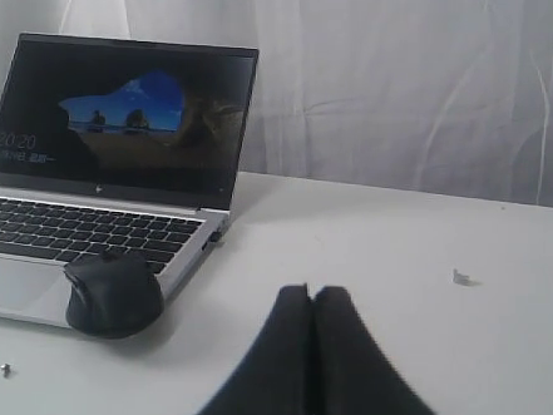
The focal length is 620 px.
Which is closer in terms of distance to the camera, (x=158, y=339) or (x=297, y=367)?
(x=297, y=367)

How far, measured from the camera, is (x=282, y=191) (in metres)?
0.755

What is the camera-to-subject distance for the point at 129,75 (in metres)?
0.714

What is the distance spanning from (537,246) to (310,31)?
1.279 ft

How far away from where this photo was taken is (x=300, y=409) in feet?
0.256

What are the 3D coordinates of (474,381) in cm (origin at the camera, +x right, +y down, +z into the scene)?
(13.9, 12.2, 43.9)

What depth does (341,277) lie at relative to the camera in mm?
566

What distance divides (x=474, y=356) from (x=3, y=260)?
0.413 meters

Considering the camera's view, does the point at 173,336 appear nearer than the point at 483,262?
Yes

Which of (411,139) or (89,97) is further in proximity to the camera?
(411,139)

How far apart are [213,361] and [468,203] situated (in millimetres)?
399

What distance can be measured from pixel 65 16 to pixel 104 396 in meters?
0.631

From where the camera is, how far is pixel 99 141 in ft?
2.301

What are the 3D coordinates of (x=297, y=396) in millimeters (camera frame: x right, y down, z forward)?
(3, 24, 81)

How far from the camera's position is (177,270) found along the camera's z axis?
1.802 ft

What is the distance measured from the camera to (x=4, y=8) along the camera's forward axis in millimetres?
894

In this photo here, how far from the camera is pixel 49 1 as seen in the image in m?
0.880
